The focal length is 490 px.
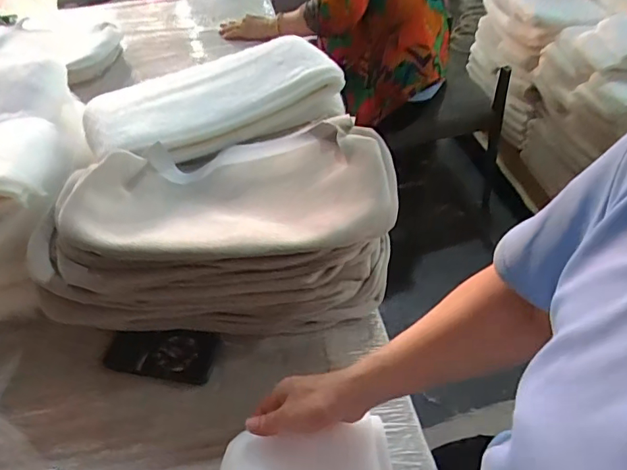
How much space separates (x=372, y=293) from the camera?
0.769 m

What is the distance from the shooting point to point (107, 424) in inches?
26.54

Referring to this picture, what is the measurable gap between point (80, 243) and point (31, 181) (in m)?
0.165

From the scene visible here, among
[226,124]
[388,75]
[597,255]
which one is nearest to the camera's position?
[597,255]

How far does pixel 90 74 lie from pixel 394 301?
1109 millimetres

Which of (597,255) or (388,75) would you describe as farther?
(388,75)

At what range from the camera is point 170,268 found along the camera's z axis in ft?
2.104

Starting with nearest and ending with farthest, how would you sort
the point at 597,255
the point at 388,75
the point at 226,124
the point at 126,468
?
the point at 597,255, the point at 126,468, the point at 226,124, the point at 388,75

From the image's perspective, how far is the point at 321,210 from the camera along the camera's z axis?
66.9 cm

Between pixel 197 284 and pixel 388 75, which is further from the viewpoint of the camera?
pixel 388 75

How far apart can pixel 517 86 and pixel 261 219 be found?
1.305m

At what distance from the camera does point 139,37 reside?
1.384 metres

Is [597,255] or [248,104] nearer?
[597,255]

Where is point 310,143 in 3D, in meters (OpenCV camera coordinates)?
(-0.005, -0.146, 0.778)

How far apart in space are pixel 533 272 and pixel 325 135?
1.473 ft

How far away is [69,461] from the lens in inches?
25.35

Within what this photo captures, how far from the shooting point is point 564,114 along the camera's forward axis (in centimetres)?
153.1

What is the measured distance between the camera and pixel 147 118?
0.847 m

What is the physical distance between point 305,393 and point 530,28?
1.456m

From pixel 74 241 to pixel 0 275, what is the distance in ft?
0.679

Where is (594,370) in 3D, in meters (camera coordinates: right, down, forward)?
(0.142, 0.069, 0.249)

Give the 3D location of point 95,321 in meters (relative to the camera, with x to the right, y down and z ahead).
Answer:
(-0.312, 0.124, 0.702)

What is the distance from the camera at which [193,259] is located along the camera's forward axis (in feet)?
2.072
